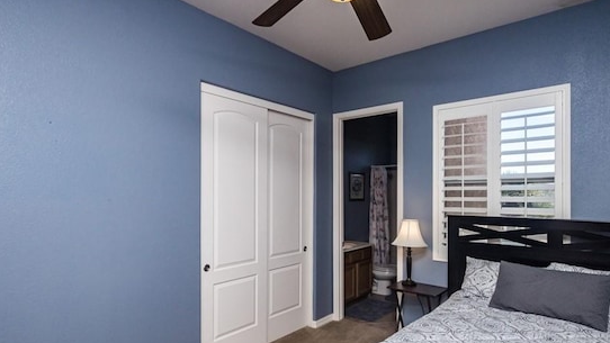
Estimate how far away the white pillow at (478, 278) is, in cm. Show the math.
Edge pixels: (483, 259), (477, 296)
Physical span ≈ 28.3 cm
Span in the image = √((483 − 477)² + (296 − 259)²) = 37 px
Focal length ≈ 340 px
Depth = focal length × physical span / span in the image = 340 × 28.3 / 37 = 260.1 cm
